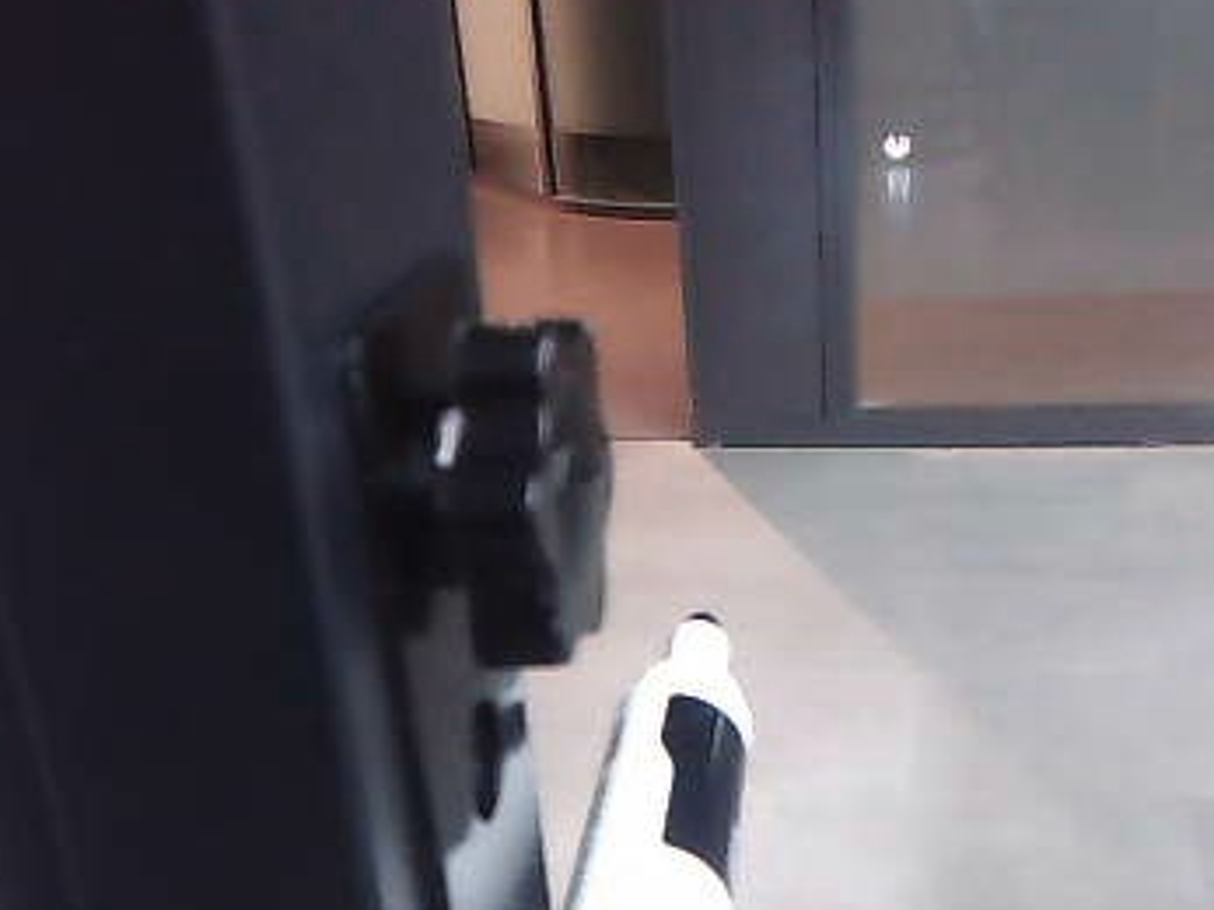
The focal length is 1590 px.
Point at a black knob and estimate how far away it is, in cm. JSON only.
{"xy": [519, 453], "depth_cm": 9.4}
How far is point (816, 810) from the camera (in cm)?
186.1
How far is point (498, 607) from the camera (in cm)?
9.9
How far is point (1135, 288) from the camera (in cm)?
278.3
